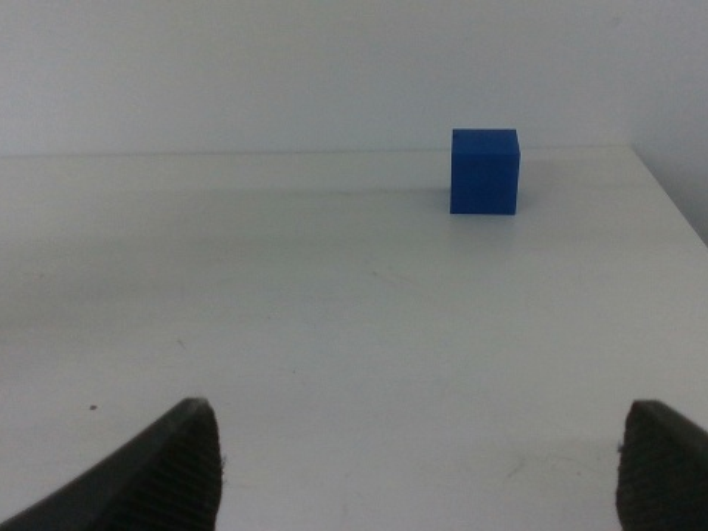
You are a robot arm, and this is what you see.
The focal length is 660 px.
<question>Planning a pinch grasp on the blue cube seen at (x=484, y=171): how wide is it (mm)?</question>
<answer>roughly 49 millimeters</answer>
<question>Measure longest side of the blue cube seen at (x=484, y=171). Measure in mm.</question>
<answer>I'd guess 69 millimeters.</answer>
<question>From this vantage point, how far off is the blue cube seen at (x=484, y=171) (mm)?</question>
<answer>Depth: 496 millimeters.</answer>
